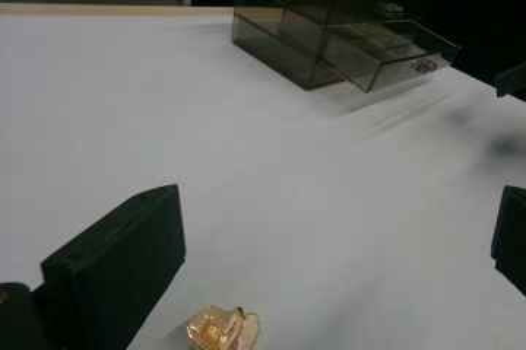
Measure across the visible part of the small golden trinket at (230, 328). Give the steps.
Actual size ≈ 3.2 cm
Endpoints: (186, 328), (259, 328)
Size in the image = 259 - 186 = 73 px
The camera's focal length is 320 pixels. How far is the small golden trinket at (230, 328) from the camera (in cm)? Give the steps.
Depth = focal length × actual size / size in the image = 320 × 3.2 / 73 = 14.0 cm
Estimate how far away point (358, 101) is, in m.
0.363
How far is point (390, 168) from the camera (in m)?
0.282
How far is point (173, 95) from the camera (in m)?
0.278
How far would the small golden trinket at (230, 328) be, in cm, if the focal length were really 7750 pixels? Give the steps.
Depth = focal length × actual size / size in the image = 7750 × 3.2 / 73 = 339.7 cm
